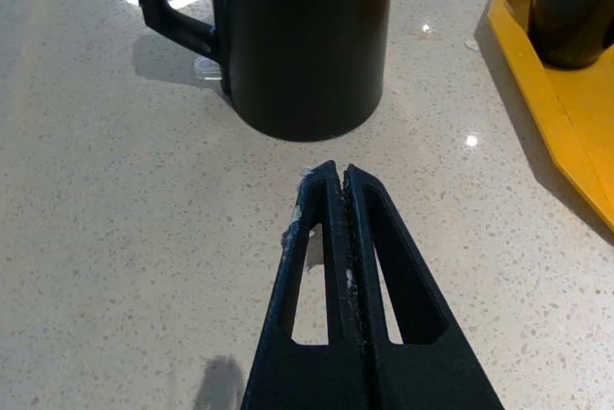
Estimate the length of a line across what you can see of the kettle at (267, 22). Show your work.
Physical size: about 17.7 cm
Endpoints: (145, 22), (387, 22)
Size in pixels = 387 - 145 = 242 px
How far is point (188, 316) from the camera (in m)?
0.345
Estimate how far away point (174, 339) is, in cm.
33.7
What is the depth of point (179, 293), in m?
0.354
